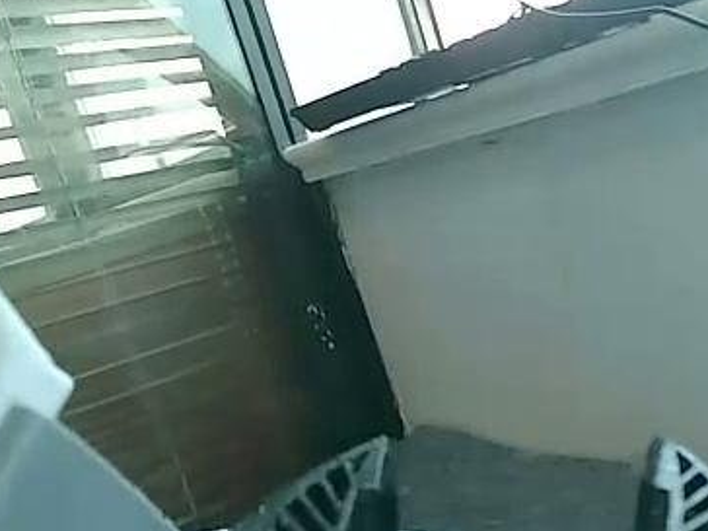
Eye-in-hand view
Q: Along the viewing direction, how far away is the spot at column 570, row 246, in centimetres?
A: It's about 52.3 cm away.
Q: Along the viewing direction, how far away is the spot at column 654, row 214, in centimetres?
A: It's about 46.8 cm away.
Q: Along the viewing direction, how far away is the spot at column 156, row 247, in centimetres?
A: It's about 63.3 cm away.
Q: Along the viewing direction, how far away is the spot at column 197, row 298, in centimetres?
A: It's about 64.5 cm away.
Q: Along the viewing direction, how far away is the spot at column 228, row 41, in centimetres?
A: It's about 65.1 cm away.
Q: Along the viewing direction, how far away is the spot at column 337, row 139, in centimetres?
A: It's about 57.3 cm away.
